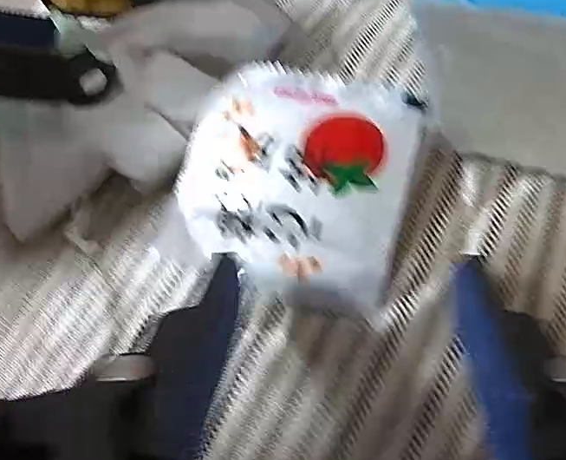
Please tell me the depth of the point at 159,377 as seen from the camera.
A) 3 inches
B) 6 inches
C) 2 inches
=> A
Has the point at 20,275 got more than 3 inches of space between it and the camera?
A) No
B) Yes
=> B
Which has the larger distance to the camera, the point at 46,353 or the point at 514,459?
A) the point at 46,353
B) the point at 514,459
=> A
